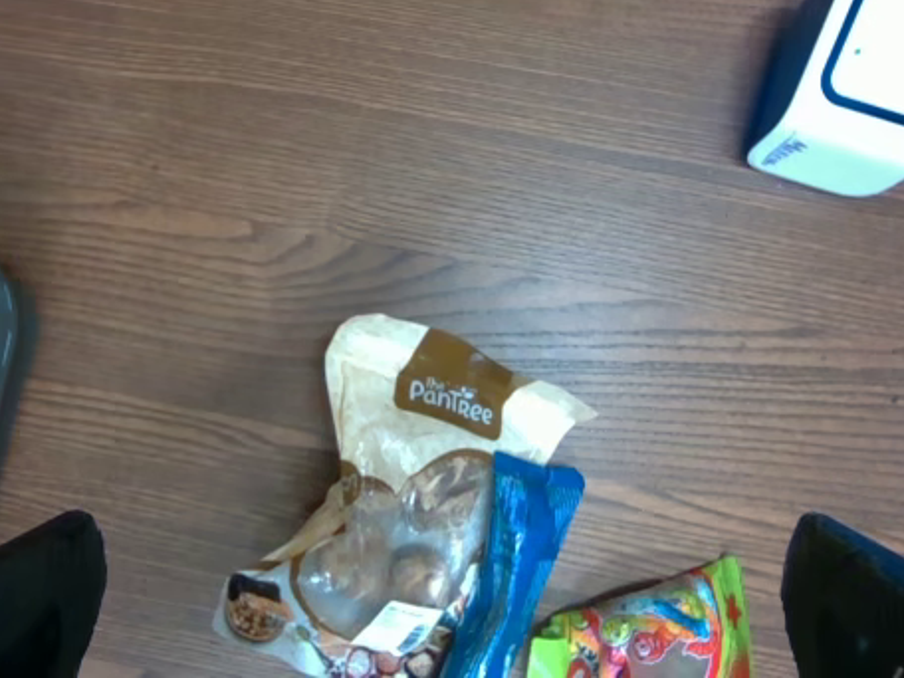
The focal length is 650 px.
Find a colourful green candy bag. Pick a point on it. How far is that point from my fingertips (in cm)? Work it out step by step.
Where the fingertips would meet: pixel (427, 551), depth: about 9.5 cm
Colourful green candy bag: pixel (667, 631), depth: about 36.4 cm
Ahead = object depth - fingertip depth = 36.4 - 9.5 = 26.9 cm
Right of the fingertips: about 13.4 cm
Down from the fingertips: about 14.1 cm
Total distance = sqrt(ahead^2 + right^2 + down^2) = sqrt(26.9^2 + 13.4^2 + 14.1^2) = 33.2 cm
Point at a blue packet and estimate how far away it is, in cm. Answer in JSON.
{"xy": [536, 490], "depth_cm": 37.8}
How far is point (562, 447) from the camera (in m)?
0.409
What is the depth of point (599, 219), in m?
0.420
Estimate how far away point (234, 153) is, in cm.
41.8
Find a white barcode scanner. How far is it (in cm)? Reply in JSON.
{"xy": [883, 42], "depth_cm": 35.4}
